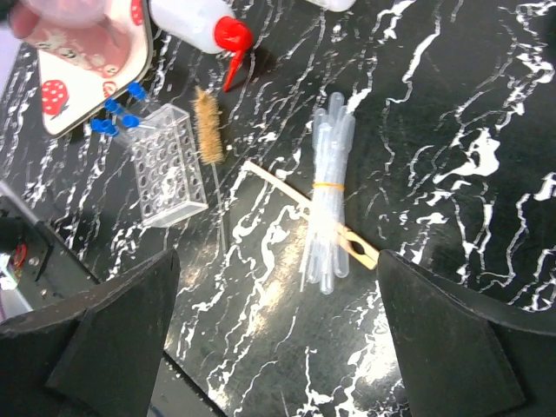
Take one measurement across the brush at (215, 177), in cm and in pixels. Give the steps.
Physical span: about 19.2 cm
Opposite edges: (203, 90), (226, 252)
Span in the image = sqrt((226 - 203)^2 + (252 - 90)^2) = 164 px
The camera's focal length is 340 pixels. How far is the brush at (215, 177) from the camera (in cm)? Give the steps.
Distance = focal length * physical span / span in the image = 340 * 19.2 / 164 = 39.8 cm
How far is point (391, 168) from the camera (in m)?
0.311
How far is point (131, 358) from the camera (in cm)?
10.1
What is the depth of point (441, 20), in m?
0.304
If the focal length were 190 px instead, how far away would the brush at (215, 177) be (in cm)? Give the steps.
Distance = focal length * physical span / span in the image = 190 * 19.2 / 164 = 22.2 cm
